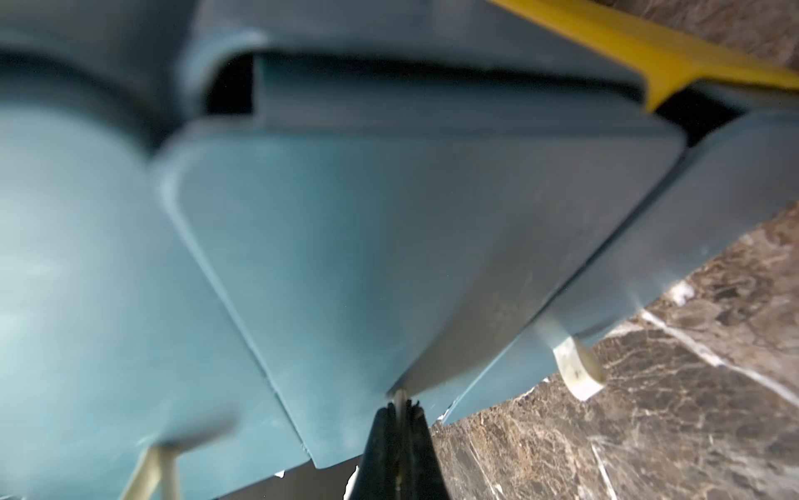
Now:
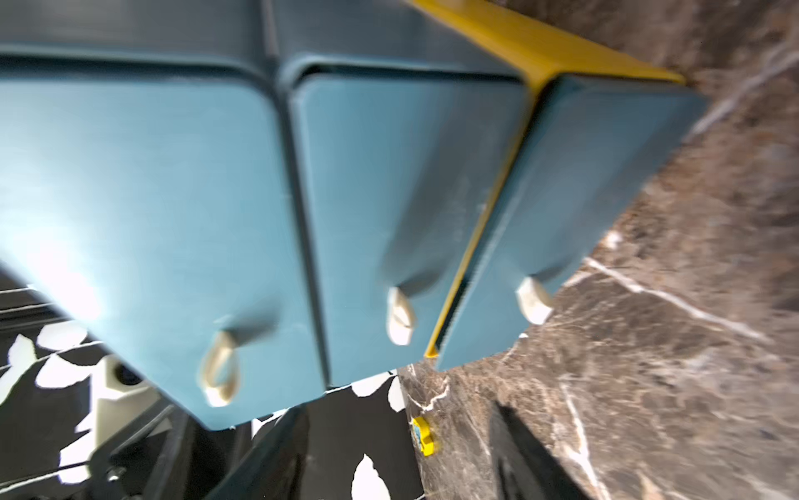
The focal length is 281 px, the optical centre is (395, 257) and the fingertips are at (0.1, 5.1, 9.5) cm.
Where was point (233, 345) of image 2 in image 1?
[171, 457]
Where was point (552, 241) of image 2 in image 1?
[605, 298]
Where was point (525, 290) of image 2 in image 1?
[565, 352]
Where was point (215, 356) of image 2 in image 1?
[141, 486]
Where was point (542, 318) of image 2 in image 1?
[589, 393]
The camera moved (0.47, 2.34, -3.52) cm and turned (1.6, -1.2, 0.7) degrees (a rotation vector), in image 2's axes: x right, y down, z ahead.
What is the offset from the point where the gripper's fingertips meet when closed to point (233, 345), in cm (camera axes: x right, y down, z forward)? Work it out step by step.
In image 1: (171, 457)
Lens distortion: small
Without the rotation = (171, 457) rotated by (-1.6, 1.2, -0.7) degrees = (179, 468)
Parallax in y = 468 - 345 = 123 px
Pixels from centre = 468 - 257 = 211 px
Depth = (focal length · move down - pixels from centre · move ahead) / parallax = (281 · 2.34 - 211 · (-3.52)) / 123 = (657.54 - (-742.72)) / 123 = 1400.26 / 123 = 11.4 cm
Right of the camera ≈ -6.6 cm
Down from the camera ≈ 3.3 cm
Offset = (right, down, depth) - fingertips = (-6.6, 3.3, 11.4) - (0.1, 5.1, 9.5) = (-6.7, -1.8, 1.9) cm
Would closing now pinch that exact spot? no
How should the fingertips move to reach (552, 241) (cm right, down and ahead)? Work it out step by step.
In image 1: (605, 298)
Lens distortion: small
Without the rotation = (605, 298) rotated by (-1.6, 1.2, -0.7) degrees = (616, 304)
Parallax in x = 616 - 552 = 64 px
Pixels from centre = 616 - 395 = 221 px
Depth = (focal length · move right - pixels from centre · move ahead) / parallax = (281 · 0.47 - 221 · (-3.52)) / 64 = (132.07 - (-777.92)) / 64 = 909.99 / 64 = 14.2 cm
Right of the camera = (x - centre x) · depth / focal length = (552 - 395) · 14.2 / 281 = 7.9 cm
Down from the camera = (y - centre y) · depth / focal length = (241 - 257) · 14.2 / 281 = -0.8 cm
Offset = (right, down, depth) - fingertips = (7.9, -0.8, 14.2) - (0.1, 5.1, 9.5) = (7.8, -5.9, 4.7) cm
Would closing now pinch that exact spot? no
